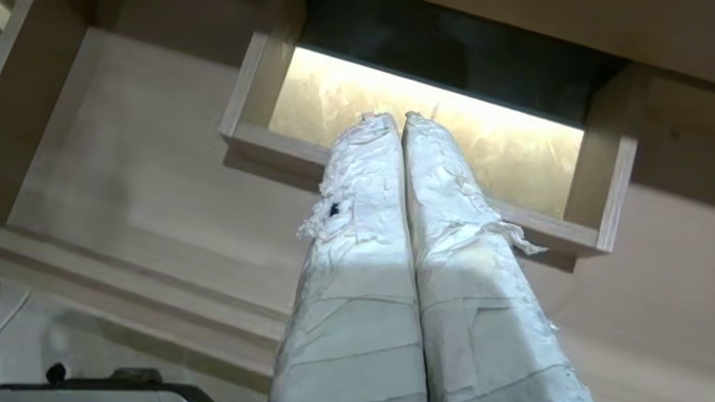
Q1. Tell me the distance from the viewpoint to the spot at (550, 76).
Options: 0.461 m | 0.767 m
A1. 0.767 m

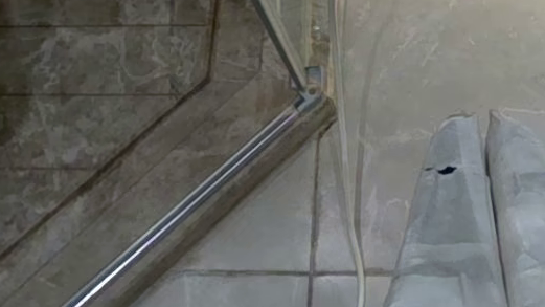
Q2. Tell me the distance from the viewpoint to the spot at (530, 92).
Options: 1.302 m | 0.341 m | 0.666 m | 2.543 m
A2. 0.666 m

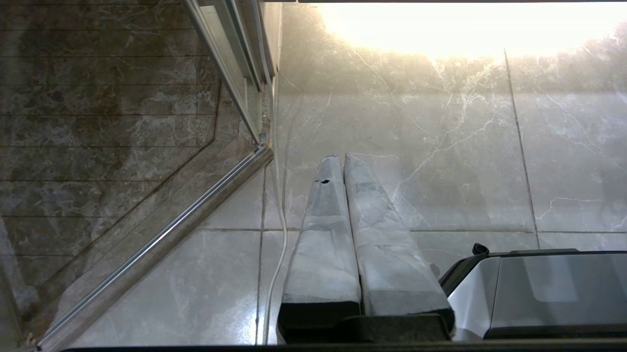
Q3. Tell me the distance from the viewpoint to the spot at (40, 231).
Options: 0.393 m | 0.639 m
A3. 0.639 m

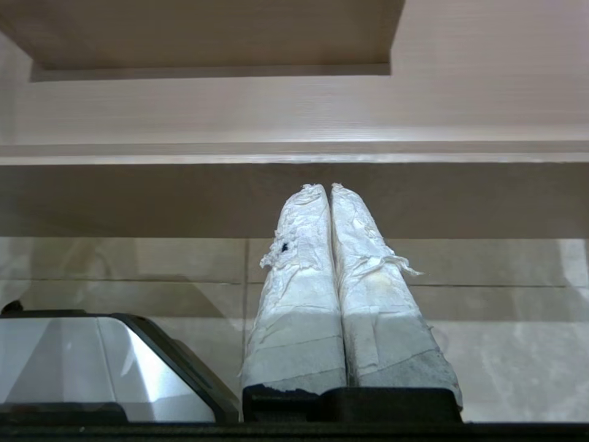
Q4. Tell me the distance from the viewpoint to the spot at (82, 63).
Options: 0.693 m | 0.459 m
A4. 0.459 m

